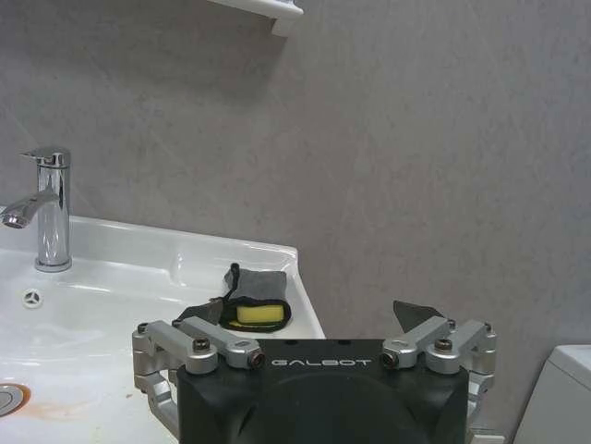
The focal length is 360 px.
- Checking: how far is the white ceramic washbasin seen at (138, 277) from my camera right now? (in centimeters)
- 60.6 cm
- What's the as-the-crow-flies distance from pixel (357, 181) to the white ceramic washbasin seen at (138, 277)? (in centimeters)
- 43.3 cm
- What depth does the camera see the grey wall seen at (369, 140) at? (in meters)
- 0.678 m
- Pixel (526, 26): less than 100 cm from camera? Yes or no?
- yes
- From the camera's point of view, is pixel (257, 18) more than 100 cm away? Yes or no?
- no
